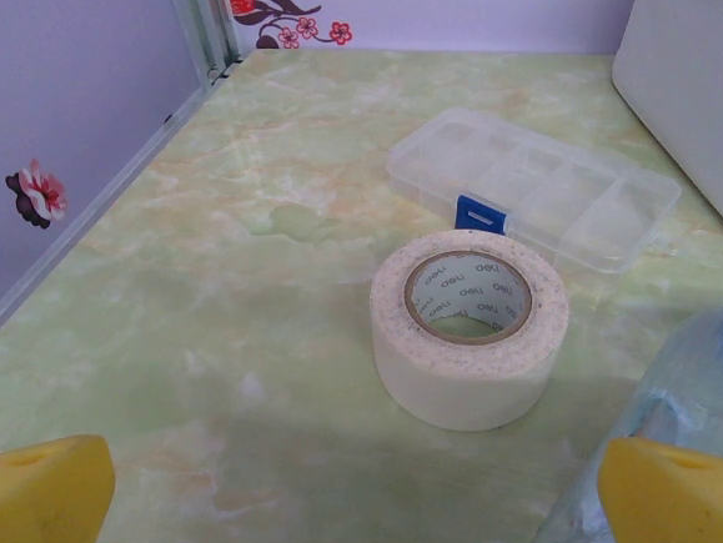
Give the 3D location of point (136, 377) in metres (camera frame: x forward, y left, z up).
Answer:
(0.198, 0.093, -0.044)

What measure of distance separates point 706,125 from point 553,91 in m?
0.113

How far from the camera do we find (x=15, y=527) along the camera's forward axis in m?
0.065

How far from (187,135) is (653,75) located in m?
0.287

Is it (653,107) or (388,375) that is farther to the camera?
(653,107)

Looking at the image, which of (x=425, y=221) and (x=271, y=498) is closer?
(x=271, y=498)

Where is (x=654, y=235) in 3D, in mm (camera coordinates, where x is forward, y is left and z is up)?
(230, -136, 17)

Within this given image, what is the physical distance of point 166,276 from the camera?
0.238 m

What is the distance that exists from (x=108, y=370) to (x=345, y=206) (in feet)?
0.454

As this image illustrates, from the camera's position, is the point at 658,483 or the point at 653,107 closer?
the point at 658,483

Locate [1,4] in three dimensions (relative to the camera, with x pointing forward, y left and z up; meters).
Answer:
(0.277, 0.208, 0.154)

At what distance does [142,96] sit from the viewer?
1.288ft

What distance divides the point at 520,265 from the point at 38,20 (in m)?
0.325

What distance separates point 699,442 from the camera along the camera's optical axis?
154 mm

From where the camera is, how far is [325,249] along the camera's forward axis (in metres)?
0.242

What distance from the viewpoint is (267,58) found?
16.03 inches

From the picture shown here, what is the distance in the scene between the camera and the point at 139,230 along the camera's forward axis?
264 millimetres

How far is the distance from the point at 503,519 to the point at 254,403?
9.6cm

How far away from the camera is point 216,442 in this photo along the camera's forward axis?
0.176 metres

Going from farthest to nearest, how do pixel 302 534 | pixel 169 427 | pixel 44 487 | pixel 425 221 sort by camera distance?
pixel 425 221 → pixel 169 427 → pixel 302 534 → pixel 44 487

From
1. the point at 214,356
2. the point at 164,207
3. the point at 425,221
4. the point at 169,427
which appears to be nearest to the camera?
the point at 169,427

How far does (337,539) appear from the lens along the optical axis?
0.151m

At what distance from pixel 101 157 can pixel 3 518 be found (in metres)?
0.351
